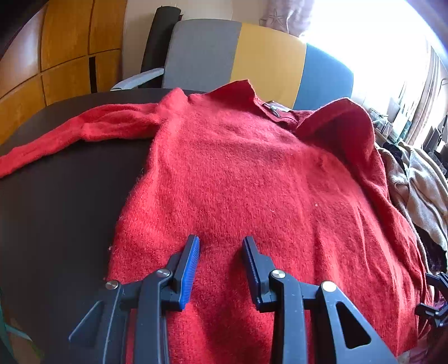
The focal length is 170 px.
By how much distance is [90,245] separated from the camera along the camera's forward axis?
0.104 metres

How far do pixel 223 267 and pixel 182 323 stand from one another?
0.048m

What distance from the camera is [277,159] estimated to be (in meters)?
0.192

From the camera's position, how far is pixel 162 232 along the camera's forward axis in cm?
11.8

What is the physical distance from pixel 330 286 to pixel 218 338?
2.93 inches

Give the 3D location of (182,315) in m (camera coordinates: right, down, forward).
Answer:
(-0.024, 0.075, 0.083)

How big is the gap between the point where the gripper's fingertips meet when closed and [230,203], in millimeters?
29

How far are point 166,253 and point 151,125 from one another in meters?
0.164

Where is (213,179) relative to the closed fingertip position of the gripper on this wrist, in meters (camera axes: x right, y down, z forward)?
(-0.007, -0.046, 0.026)

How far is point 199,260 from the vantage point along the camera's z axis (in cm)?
11.4

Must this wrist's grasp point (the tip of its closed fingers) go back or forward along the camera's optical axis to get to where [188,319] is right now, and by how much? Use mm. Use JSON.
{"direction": "back", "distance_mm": 48}

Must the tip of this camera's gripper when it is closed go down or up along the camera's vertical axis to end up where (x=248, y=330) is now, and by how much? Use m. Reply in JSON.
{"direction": "down", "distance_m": 0.052}

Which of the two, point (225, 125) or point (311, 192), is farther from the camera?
point (225, 125)

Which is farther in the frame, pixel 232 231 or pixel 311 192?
pixel 311 192

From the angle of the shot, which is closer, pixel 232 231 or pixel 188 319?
pixel 188 319

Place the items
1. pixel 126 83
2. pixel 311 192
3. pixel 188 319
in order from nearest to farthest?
1. pixel 188 319
2. pixel 311 192
3. pixel 126 83

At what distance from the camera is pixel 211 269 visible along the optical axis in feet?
0.360

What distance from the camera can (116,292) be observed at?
0.195ft

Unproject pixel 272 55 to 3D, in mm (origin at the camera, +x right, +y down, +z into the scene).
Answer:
(291, -768, 709)

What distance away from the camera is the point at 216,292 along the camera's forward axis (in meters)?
0.099

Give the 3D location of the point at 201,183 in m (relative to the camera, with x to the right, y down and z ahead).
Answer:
(-0.018, -0.007, 0.151)

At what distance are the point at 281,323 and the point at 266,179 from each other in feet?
0.453

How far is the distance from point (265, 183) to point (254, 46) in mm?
964

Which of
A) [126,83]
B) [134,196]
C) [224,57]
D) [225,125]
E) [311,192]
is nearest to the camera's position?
[134,196]

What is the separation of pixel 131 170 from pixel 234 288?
14.8cm

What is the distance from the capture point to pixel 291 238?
5.04 inches

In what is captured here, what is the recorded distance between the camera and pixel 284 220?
138mm
